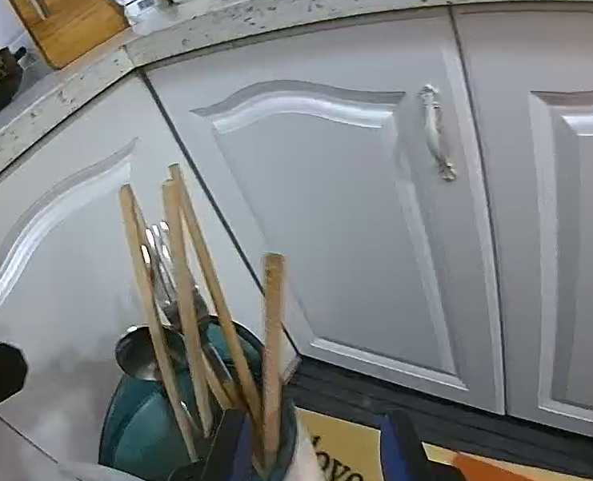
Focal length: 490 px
Query: Estimate depth: the surface at (160, 151).
Result: 70.7 centimetres
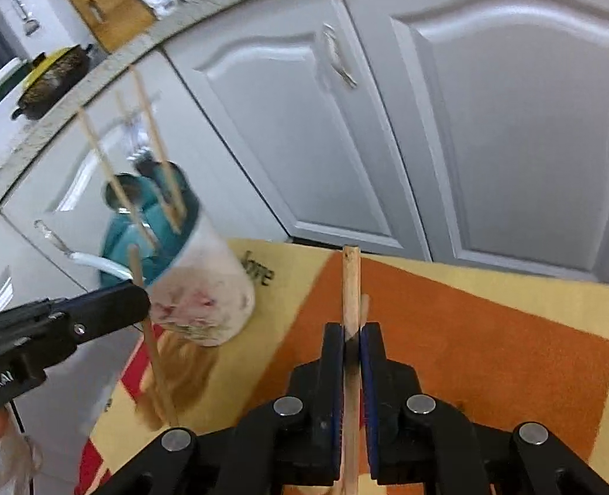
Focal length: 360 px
Query: Estimate depth: the surface at (564, 195).
Result: 44.1 centimetres
